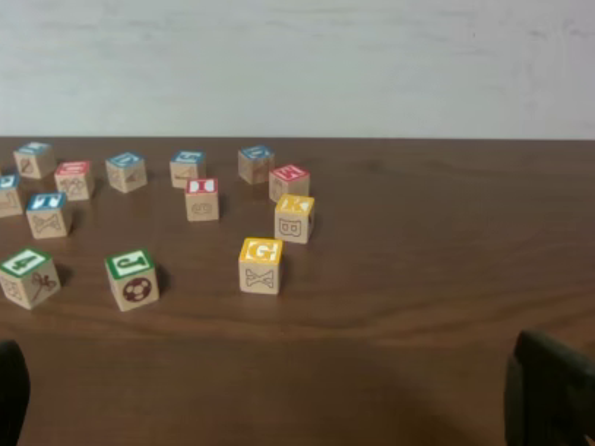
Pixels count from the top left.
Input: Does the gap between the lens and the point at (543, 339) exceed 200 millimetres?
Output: no
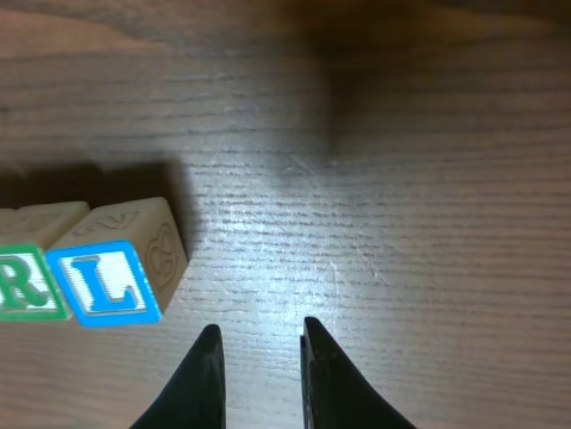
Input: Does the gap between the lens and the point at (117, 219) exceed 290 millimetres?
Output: no
